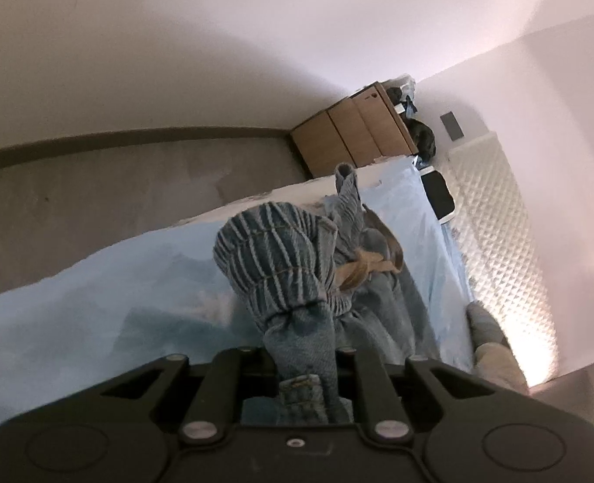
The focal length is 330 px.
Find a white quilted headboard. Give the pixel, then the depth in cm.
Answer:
[501, 236], 161.9 cm

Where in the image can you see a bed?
(83, 308)

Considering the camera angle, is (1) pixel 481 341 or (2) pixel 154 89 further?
(1) pixel 481 341

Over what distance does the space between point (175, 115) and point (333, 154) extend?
0.898 meters

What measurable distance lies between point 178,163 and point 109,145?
10.43 inches

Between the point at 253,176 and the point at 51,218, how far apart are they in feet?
2.885

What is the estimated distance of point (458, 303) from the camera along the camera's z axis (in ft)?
3.654

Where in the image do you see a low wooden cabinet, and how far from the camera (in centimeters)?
(353, 135), 154.9 centimeters

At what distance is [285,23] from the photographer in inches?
28.02

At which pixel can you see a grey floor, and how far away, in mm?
(92, 194), 742 mm

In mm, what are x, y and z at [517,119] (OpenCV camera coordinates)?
(1284, -730, 1506)

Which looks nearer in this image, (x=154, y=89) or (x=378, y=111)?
(x=154, y=89)

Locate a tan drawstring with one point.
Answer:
(360, 266)

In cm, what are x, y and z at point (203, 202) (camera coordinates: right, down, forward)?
(-31.8, -13.5, 108.9)

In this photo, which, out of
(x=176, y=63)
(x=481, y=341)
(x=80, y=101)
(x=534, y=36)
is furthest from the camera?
(x=534, y=36)

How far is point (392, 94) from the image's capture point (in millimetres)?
1506

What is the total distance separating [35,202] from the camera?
0.599 meters

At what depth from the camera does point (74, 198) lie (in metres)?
0.694

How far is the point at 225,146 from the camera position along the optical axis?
4.231 ft

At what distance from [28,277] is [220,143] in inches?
35.90

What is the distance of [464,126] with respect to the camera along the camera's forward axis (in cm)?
166.9

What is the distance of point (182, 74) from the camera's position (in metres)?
0.731
